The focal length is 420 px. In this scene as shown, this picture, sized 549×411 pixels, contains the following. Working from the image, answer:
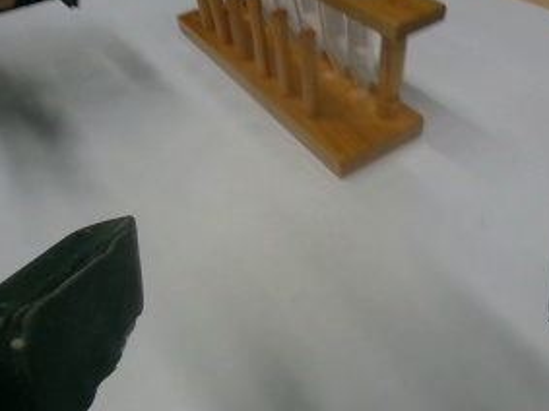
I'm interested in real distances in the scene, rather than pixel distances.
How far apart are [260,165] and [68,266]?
20.5 cm

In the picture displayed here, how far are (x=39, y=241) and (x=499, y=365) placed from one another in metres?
0.243

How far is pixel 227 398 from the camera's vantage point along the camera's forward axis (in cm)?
17.7

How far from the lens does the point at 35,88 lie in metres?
0.354

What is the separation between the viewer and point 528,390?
0.165 metres

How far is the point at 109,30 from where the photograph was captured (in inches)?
16.27

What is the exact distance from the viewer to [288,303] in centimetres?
20.3

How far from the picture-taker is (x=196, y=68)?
354 mm

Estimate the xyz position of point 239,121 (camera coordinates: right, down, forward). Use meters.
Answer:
(-0.024, -0.060, 0.302)

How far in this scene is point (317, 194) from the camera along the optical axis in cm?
24.8

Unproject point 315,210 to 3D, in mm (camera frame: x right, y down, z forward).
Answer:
(24, 3, 240)

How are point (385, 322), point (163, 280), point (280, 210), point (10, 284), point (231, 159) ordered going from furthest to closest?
point (231, 159), point (280, 210), point (163, 280), point (385, 322), point (10, 284)

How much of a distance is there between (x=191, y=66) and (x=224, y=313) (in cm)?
23.1

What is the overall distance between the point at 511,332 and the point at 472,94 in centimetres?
18.4

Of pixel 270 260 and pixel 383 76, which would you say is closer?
pixel 270 260

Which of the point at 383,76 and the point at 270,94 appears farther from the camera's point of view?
the point at 270,94

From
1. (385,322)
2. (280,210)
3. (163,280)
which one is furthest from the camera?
(280,210)

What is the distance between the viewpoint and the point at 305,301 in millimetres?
203

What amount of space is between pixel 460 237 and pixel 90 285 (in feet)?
0.641

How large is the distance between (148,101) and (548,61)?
1.017ft

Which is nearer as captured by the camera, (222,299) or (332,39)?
(222,299)

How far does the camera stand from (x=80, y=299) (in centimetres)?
6.8

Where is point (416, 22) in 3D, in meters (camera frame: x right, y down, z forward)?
(0.070, -0.091, 0.205)
